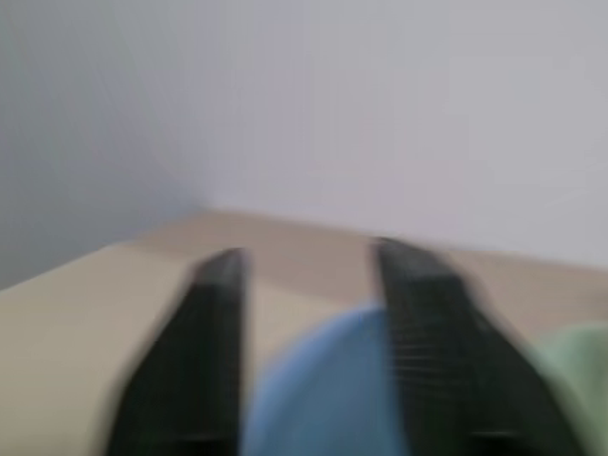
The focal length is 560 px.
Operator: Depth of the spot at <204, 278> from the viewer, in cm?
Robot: Approx. 7.9 cm.
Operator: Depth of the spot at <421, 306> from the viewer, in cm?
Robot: Approx. 7.4 cm.
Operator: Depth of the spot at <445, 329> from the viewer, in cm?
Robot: Approx. 7.1 cm.
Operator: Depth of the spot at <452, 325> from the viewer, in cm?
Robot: Approx. 7.2 cm.
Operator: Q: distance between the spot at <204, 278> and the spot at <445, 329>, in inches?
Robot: Approx. 1.3 in.
